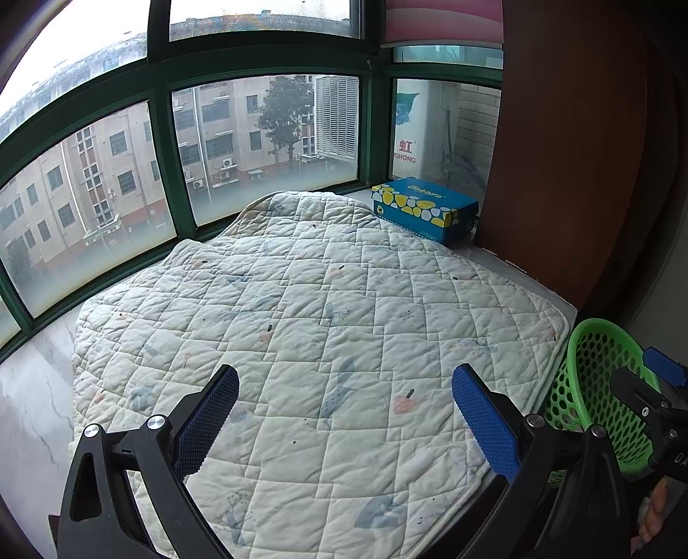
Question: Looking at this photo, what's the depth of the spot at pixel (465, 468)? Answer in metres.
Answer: 0.209m

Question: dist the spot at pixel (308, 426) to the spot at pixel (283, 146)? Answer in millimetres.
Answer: 692mm

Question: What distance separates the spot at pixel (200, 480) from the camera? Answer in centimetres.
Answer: 20.2cm

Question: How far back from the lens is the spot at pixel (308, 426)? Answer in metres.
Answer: 0.265m

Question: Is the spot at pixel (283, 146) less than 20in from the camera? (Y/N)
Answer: N

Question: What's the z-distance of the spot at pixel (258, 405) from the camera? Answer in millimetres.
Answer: 284mm

